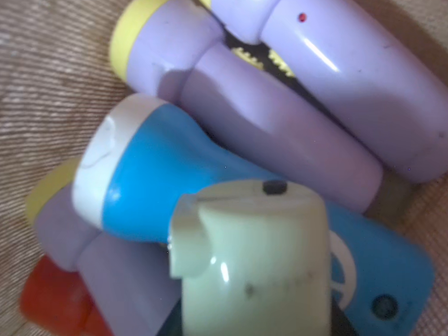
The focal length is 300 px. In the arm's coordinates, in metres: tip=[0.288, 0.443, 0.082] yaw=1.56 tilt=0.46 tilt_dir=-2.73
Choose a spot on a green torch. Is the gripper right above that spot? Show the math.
Green torch: pixel (252, 267)
Where the gripper would land: (257, 311)
Error right in the image ~ 0.004 m
Error up in the image ~ 0.025 m
Image right, in the arm's axes = (cos(yaw), sin(yaw)) = (cos(1.56), sin(1.56)) = (0.011, 1.000)
Image up, in the arm's axes = (-sin(yaw), cos(yaw)) = (-1.000, 0.011)
Move = error right * image right + error up * image up = 0.004 * (0.011, 1.000) + 0.025 * (-1.000, 0.011) = (-0.025, 0.004) m
Target = tip + move = (0.288, 0.443) + (-0.025, 0.004) = (0.263, 0.447) m
Distance to move = sqrt((-0.025)**2 + 0.004**2) = 0.025 m
Lined up (within 0.02 m)? 0.025 >= 0.02, so no
